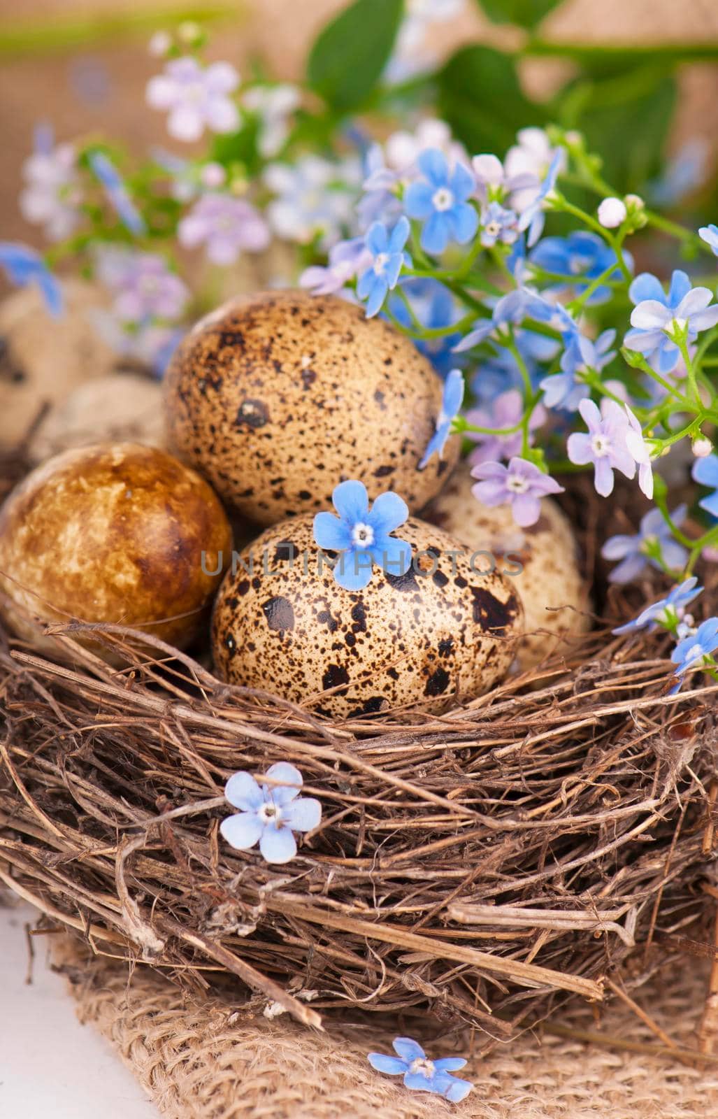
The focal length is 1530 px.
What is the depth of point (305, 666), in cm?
15.5
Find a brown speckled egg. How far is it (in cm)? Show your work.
Pixel: (365, 626)
Edge pixels: (212, 619), (517, 632)
Size in the image = √((517 - 212)² + (632 - 619)²) = 305 px
Actual size ≈ 3.1 cm
Depth = focal length · actual size / size in the image = 1530 · 3.1 / 305 = 15.6 cm
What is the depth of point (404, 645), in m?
0.15
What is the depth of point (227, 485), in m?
0.17
